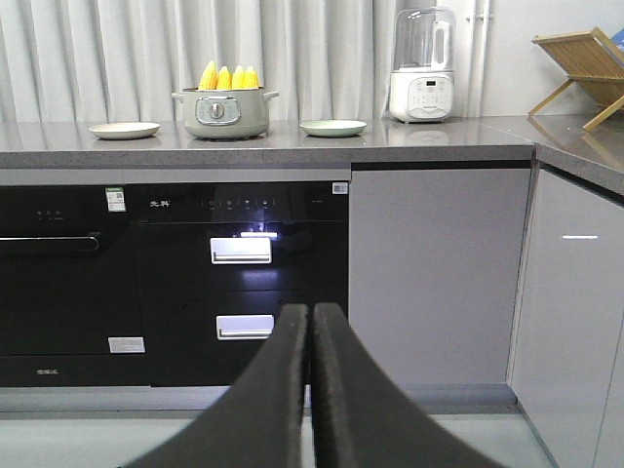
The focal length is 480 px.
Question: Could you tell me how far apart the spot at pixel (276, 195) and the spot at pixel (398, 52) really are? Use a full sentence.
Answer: Between the spot at pixel (276, 195) and the spot at pixel (398, 52), the distance is 76 cm.

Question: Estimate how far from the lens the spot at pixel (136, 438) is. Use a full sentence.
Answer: From the lens, the spot at pixel (136, 438) is about 141 cm away.

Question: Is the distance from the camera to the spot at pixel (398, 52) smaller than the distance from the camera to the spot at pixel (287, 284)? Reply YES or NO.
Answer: NO.

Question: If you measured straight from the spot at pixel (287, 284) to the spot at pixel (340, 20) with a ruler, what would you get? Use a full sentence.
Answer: A straight line from the spot at pixel (287, 284) to the spot at pixel (340, 20) would be 94 cm long.

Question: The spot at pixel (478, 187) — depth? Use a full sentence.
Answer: The range from the camera to the spot at pixel (478, 187) is 121 cm.

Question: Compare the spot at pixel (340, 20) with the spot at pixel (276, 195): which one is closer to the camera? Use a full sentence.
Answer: Depth-wise, of the spot at pixel (340, 20) and the spot at pixel (276, 195), the nearer is the spot at pixel (276, 195).

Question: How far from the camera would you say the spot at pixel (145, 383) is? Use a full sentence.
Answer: The spot at pixel (145, 383) appears at a camera distance of 146 cm.

